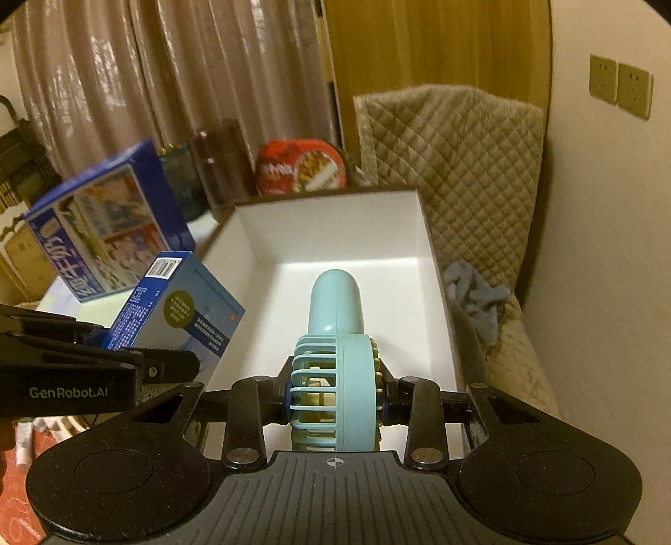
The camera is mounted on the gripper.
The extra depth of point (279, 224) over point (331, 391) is 32.1 cm.
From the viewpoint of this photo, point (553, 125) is 52.8 cm away.
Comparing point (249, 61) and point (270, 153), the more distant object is point (249, 61).
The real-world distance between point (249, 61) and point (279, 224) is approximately 117.7 cm.
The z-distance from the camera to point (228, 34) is 98.5 cm.
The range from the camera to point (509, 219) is 63.5 cm.
